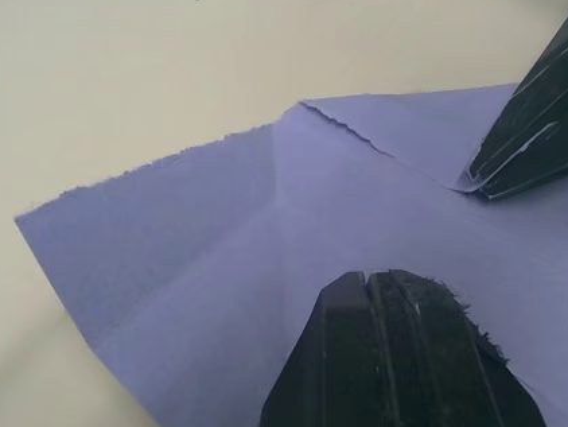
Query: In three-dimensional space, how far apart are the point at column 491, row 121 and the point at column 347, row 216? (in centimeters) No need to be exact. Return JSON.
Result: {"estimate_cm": 4}
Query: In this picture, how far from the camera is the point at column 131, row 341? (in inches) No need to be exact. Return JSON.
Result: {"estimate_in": 3}
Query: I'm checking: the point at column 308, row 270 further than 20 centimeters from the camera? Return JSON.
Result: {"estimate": false}
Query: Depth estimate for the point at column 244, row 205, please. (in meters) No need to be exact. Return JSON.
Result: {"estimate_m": 0.11}
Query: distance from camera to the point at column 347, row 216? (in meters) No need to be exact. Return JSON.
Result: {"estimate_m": 0.11}
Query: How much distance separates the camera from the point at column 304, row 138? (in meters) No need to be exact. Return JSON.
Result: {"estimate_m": 0.12}
